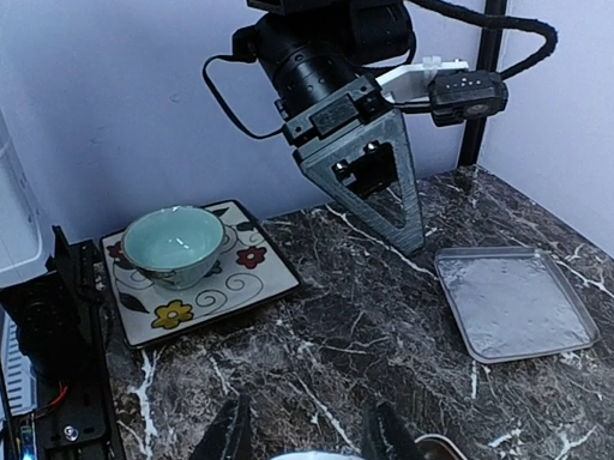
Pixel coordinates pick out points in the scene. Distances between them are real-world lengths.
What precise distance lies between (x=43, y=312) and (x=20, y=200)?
0.093 meters

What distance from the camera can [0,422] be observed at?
29.8cm

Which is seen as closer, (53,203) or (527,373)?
(527,373)

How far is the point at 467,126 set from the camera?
768 mm

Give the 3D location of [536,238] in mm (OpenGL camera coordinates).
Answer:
(357, -17, -573)

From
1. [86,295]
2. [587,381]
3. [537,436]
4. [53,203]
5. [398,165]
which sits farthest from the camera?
[53,203]

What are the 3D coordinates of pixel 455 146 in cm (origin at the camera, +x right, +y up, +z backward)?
(29.8, 16.5, -77.8)

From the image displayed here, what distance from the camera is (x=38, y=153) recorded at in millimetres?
446

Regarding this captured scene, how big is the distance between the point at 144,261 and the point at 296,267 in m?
0.188

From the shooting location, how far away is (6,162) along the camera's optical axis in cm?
23.0

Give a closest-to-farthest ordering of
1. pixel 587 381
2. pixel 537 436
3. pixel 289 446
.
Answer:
1. pixel 289 446
2. pixel 537 436
3. pixel 587 381

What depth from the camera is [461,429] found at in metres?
0.337

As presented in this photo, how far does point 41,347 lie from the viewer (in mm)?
295

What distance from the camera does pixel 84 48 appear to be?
16.01 inches

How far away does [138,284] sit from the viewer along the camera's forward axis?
1.510ft

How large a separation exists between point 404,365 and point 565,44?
56.8 cm

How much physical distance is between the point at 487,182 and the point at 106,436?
0.708 m

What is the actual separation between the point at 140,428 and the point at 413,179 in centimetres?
31.6

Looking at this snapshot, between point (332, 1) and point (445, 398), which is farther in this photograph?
point (445, 398)

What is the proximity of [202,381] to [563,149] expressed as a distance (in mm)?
658

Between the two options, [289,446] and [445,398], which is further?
[445,398]

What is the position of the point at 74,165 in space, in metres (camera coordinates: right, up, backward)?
(-0.307, 0.082, -0.479)

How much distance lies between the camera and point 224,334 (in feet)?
1.393
